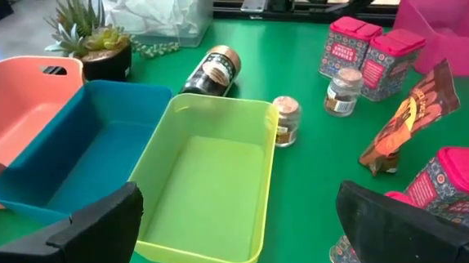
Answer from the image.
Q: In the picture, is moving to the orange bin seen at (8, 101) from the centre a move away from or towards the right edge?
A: away from
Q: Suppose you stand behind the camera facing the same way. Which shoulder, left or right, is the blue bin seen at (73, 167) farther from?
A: right
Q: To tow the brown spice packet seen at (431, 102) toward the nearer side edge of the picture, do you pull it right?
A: yes
